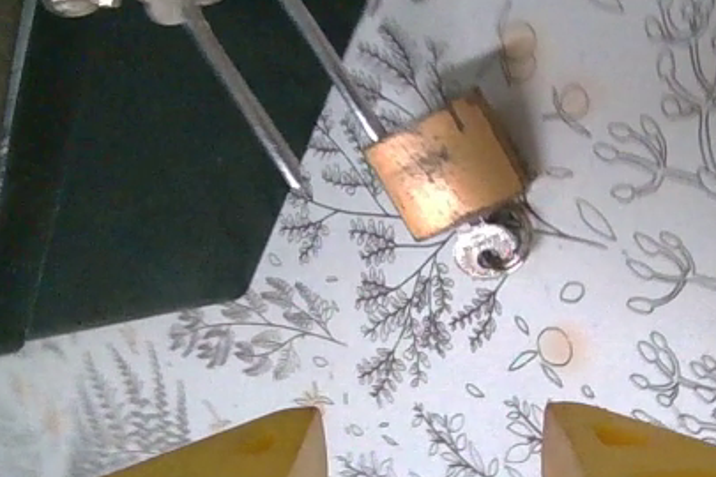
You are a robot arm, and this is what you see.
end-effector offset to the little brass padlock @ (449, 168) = Right by 0 cm, up by 1 cm, forward by 7 cm.
